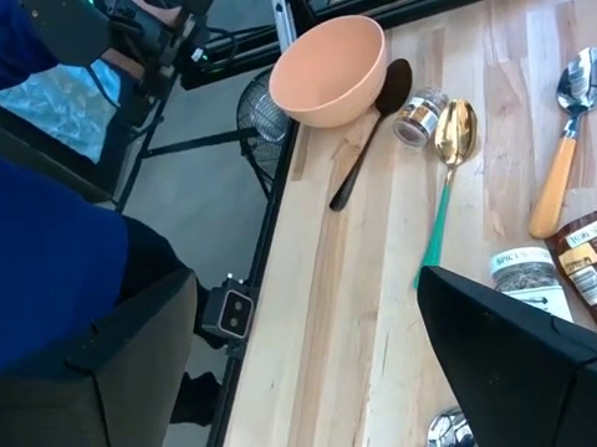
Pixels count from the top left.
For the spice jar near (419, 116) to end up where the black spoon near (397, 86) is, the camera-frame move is 0.003 metres left, 0.053 metres up and 0.067 metres forward.
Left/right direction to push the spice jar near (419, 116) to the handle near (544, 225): right.
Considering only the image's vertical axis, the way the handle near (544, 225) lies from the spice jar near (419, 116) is down.
